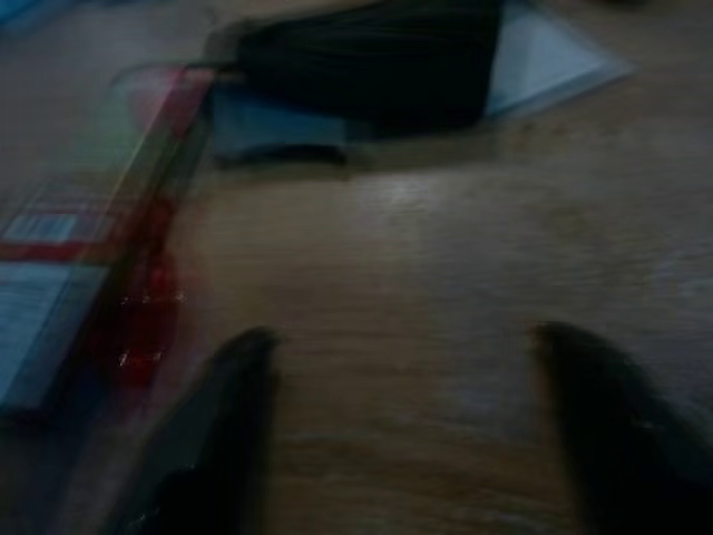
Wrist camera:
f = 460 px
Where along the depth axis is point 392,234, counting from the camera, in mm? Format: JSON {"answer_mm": 143}
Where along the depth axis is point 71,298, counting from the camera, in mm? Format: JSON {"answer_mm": 116}
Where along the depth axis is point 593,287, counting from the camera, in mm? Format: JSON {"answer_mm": 125}
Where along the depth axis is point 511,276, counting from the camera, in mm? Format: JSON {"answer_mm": 129}
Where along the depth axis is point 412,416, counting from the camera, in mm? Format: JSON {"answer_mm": 112}
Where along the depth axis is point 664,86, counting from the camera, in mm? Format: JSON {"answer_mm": 165}
